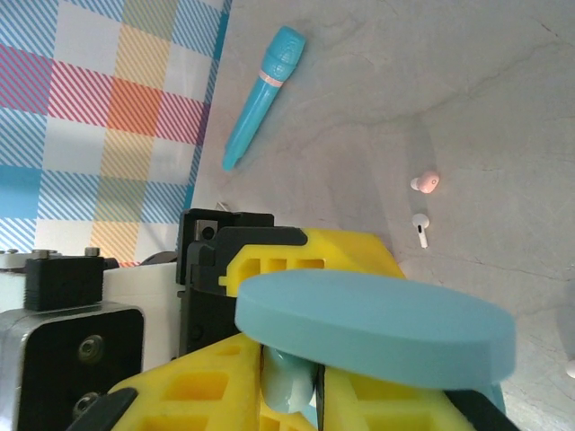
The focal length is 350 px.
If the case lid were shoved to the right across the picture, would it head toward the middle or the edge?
The edge
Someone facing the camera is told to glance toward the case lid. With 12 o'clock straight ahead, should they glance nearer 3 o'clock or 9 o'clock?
9 o'clock
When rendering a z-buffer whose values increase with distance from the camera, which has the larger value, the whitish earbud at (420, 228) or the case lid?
The whitish earbud
